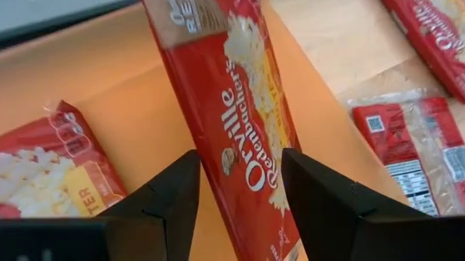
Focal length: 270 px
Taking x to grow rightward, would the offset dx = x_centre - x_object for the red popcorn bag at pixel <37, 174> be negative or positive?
positive
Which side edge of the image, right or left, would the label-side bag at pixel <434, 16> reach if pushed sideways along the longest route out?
left
